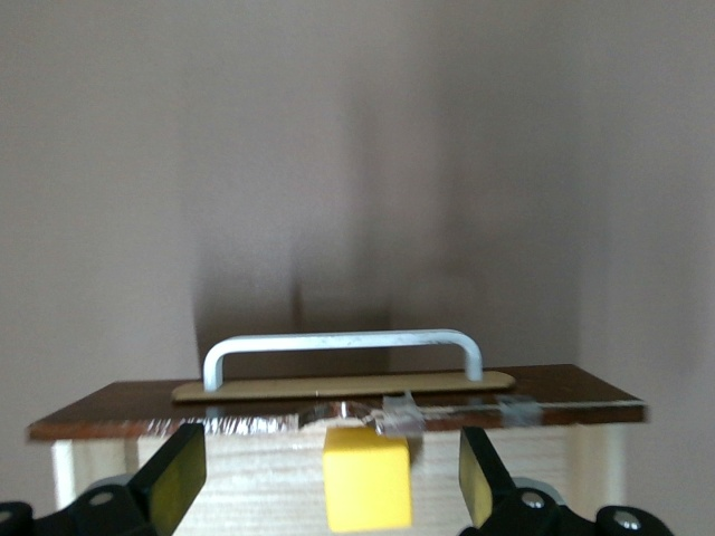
A string stretched from the spot at pixel x=656, y=424 to the spot at pixel x=161, y=371 would measure forty-eight centimetres.
The camera sees the spot at pixel x=161, y=371 at a depth of forty-one centimetres.
The distance between the lens and the spot at pixel x=326, y=230 is thirty-nine centimetres.
From the look of it, the spot at pixel x=656, y=424 is forty-two centimetres from the camera.
